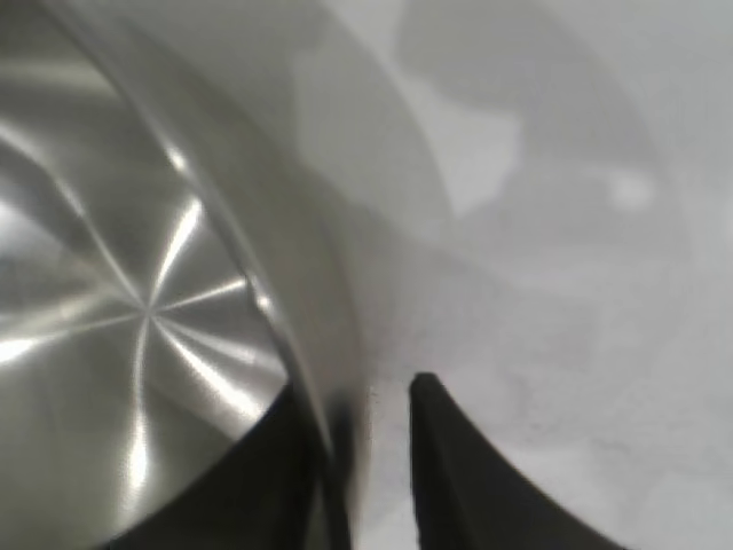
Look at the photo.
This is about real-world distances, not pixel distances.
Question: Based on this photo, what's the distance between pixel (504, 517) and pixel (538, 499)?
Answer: 0.008 m.

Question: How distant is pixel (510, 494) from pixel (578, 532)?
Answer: 0.010 m.

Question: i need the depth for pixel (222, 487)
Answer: 0.078 m.

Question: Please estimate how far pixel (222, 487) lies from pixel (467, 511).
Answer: 0.032 m.

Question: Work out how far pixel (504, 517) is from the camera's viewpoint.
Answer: 0.073 m.

